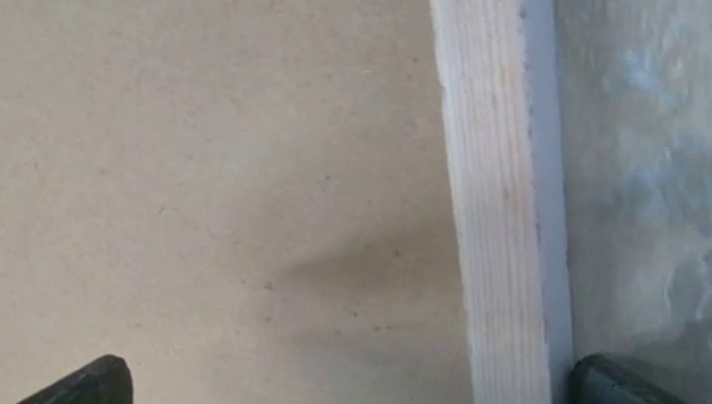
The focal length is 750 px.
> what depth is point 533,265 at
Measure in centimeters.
It's 13.5 cm away.
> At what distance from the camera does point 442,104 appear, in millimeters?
Its depth is about 144 mm.
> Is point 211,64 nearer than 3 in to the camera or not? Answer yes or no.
No.
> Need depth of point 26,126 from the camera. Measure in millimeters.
I'd say 192 mm.
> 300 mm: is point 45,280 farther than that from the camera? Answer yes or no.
No.
